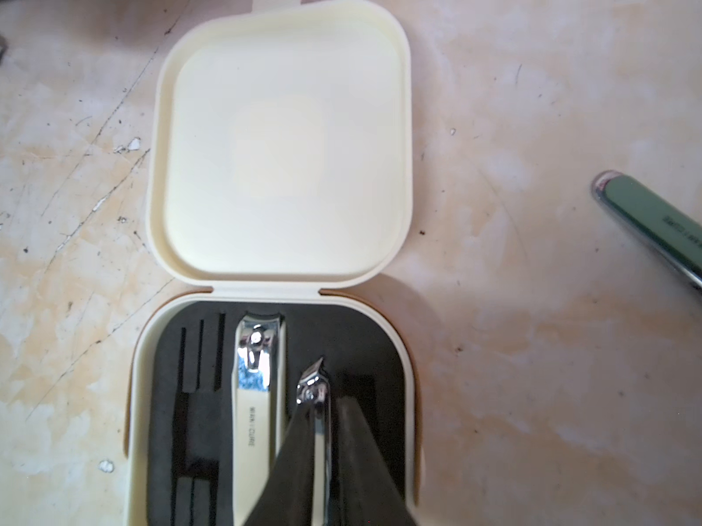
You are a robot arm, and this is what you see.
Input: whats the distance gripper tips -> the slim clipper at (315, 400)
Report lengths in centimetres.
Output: 1.4
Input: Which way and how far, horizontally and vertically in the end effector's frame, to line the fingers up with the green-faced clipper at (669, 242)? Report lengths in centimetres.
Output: 11.8 right, then 4.8 up
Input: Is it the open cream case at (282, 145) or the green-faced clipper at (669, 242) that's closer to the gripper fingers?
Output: open cream case
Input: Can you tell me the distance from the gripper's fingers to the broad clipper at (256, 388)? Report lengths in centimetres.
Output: 2.8
